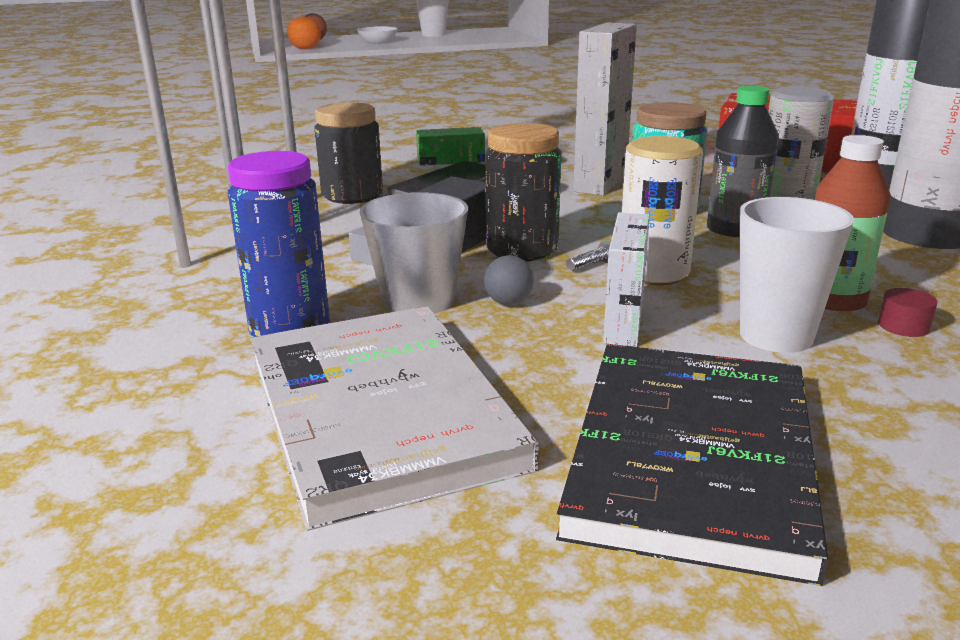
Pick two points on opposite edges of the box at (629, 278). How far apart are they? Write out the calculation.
Real size ≈ 2.7 cm
Opposite edges: (607, 277), (644, 280)
Apparent size = √((644 - 607)² + (280 - 277)²) = 37 px
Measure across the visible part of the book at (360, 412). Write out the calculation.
Real size ≈ 14.2 cm
Opposite edges: (277, 434), (487, 380)
Apparent size = √((487 - 277)² + (434 - 380)²) = 217 px
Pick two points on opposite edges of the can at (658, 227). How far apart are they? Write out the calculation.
Real size ≈ 13.0 cm
Opposite edges: (655, 284), (665, 136)
Apparent size = √((665 - 655)² + (284 - 136)²) = 148 px
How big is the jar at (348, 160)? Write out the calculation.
Real size ≈ 11.3 cm
Opposite edges: (344, 103), (352, 203)
Apparent size = √((352 - 344)² + (203 - 103)²) = 100 px
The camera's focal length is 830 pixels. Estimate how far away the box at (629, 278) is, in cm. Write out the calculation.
Distance = focal length · real size / apparent size = 830 · 2.7 / 37 = 60.6 cm
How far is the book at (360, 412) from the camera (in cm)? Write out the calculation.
Distance = focal length · real size / apparent size = 830 · 14.2 / 217 = 54.3 cm
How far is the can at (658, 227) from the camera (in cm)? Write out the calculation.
Distance = focal length · real size / apparent size = 830 · 13.0 / 148 = 72.9 cm
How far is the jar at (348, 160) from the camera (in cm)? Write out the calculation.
Distance = focal length · real size / apparent size = 830 · 11.3 / 100 = 93.8 cm
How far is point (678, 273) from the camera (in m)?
0.750
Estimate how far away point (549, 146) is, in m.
0.766
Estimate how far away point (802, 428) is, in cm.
51.3
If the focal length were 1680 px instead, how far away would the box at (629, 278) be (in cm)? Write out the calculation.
Distance = focal length · real size / apparent size = 1680 · 2.7 / 37 = 122.6 cm
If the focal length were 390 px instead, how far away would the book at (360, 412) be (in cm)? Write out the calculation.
Distance = focal length · real size / apparent size = 390 · 14.2 / 217 = 25.5 cm
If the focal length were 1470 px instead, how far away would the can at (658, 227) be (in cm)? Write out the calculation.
Distance = focal length · real size / apparent size = 1470 · 13.0 / 148 = 129.1 cm
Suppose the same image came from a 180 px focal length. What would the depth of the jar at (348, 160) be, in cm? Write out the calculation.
Distance = focal length · real size / apparent size = 180 · 11.3 / 100 = 20.3 cm
